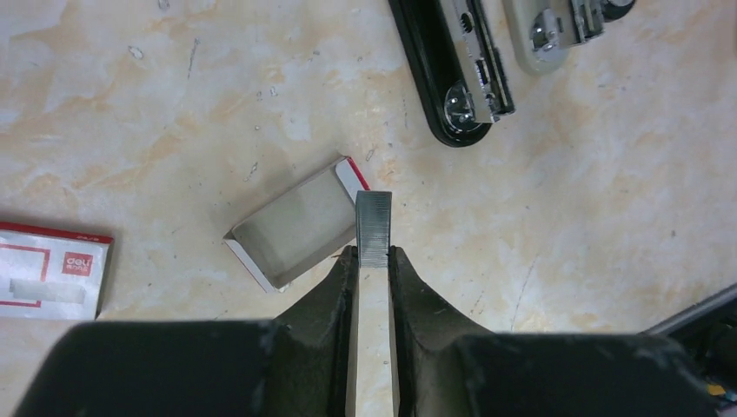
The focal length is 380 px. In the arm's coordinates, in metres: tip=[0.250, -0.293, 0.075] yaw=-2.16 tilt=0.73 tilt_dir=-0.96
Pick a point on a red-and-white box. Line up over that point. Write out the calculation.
Red-and-white box: pixel (52, 260)
Spot straight below the gripper: (339, 221)
Gap right in the picture ≈ -0.127 m
Gap up in the picture ≈ -0.004 m
Picture right, in the arm's axes = (cos(yaw), sin(yaw)) = (cos(-2.16), sin(-2.16)) = (-0.556, -0.831)
Picture up, in the arm's axes = (-sin(yaw), cos(yaw)) = (0.831, -0.556)
Move = gap right × picture right + gap up × picture up = -0.127 × (-0.556, -0.831) + (-0.004) × (0.831, -0.556) = (0.067, 0.108) m
New position = tip + move = (0.250, -0.293) + (0.067, 0.108) = (0.317, -0.185) m
Length of the move = √(0.067² + 0.108²) = 0.127 m
Lined up already (within 0.02 m)? 0.127 ≥ 0.02, so no
